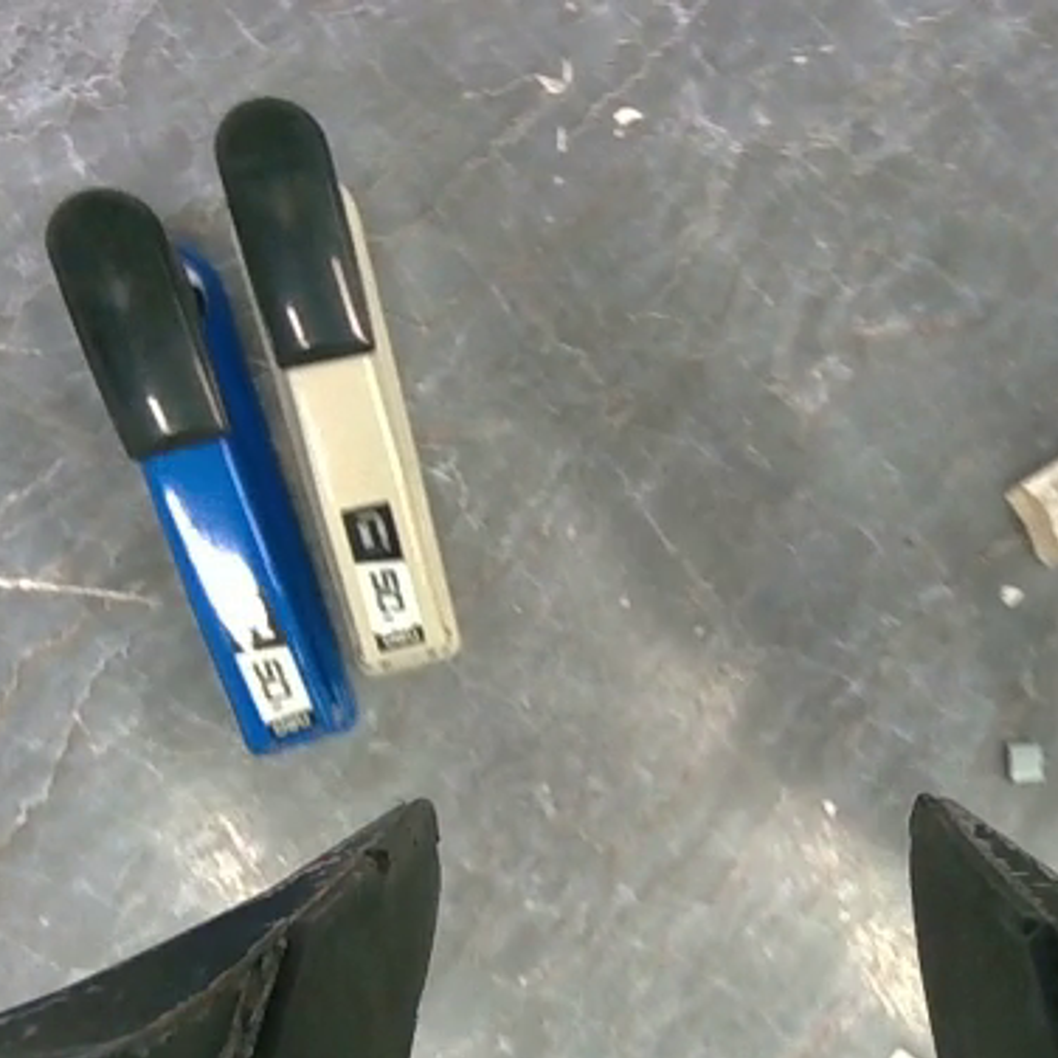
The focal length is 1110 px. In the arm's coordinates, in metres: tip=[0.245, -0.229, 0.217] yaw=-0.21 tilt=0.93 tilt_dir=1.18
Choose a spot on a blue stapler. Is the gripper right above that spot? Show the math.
Blue stapler: pixel (220, 521)
Spot straight below the gripper: (527, 766)
Error right in the image ≈ -0.083 m
Error up in the image ≈ 0.065 m
Image right, in the arm's axes = (cos(yaw), sin(yaw)) = (cos(-0.21), sin(-0.21)) = (0.978, -0.208)
Image up, in the arm's axes = (-sin(yaw), cos(yaw)) = (0.208, 0.978)
Move = error right × image right + error up × image up = -0.083 × (0.978, -0.208) + 0.065 × (0.208, 0.978) = (-0.068, 0.081) m
Target = tip + move = (0.245, -0.229) + (-0.068, 0.081) = (0.177, -0.148) m
Distance to move = √((-0.068)² + 0.081²) = 0.106 m
Lined up (within 0.02 m)? 0.106 ≥ 0.02, so no
